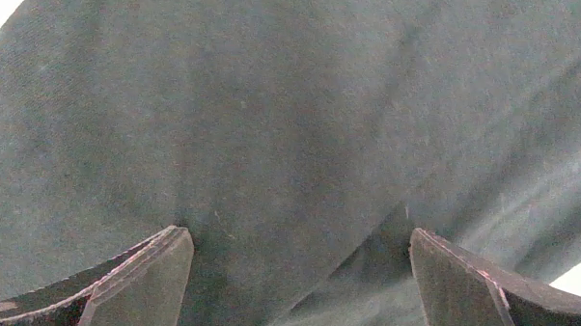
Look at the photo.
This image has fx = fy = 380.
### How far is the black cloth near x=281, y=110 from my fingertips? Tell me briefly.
Estimated at 5.1 centimeters.

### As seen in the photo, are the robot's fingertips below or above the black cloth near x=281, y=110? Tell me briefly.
In the photo, the robot's fingertips are below the black cloth near x=281, y=110.

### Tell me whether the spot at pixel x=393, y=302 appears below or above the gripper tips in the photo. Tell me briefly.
In the photo, the spot at pixel x=393, y=302 is below the gripper tips.

